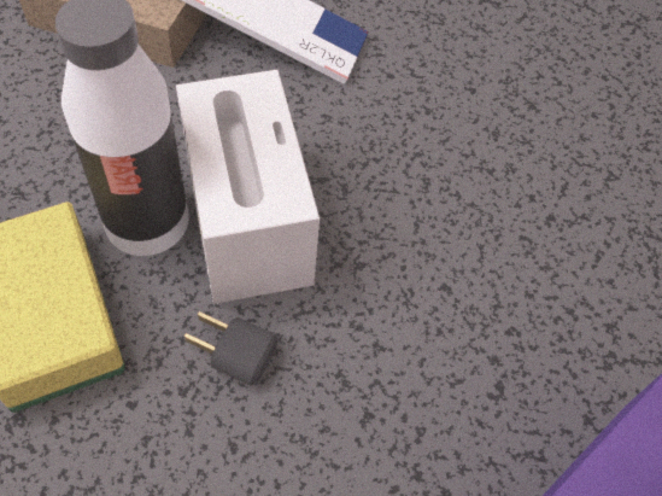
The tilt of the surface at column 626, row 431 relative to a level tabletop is 0°.
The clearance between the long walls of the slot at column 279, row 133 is 5mm.
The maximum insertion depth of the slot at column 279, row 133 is 8mm.
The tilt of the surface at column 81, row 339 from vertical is 90°.
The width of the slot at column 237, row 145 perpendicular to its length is 14mm.
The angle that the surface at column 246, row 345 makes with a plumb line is 90°.
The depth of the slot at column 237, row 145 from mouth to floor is 22mm.
